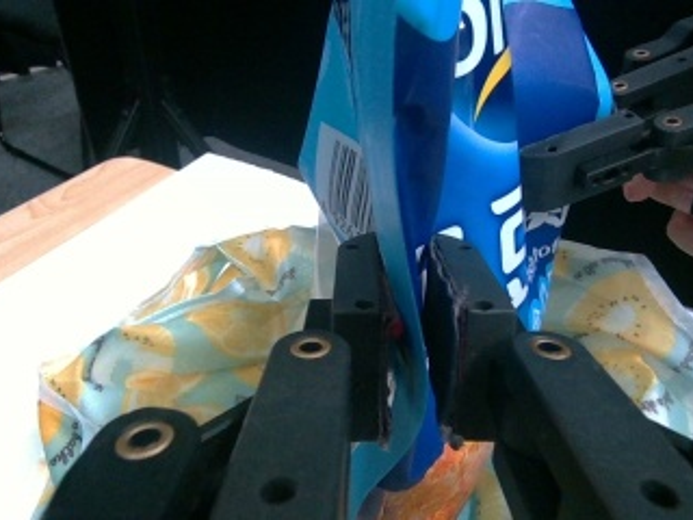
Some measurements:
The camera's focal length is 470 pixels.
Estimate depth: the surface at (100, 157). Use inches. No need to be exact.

~52 in.

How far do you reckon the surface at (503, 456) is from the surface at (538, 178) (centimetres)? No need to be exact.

~10 cm.

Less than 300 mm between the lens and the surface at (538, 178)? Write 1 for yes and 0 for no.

1

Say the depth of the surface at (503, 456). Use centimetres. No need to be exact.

~7 cm.

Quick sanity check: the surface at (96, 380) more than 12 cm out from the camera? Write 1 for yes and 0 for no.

1

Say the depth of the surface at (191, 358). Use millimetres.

~214 mm.

